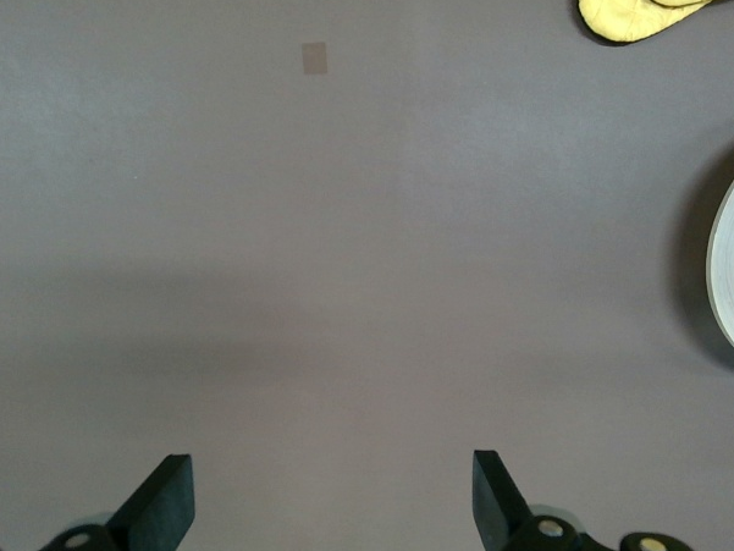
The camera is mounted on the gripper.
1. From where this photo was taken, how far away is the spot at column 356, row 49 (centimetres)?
47.3
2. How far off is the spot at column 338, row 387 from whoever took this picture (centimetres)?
53.9
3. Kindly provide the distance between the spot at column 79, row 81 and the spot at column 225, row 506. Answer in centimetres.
49.4
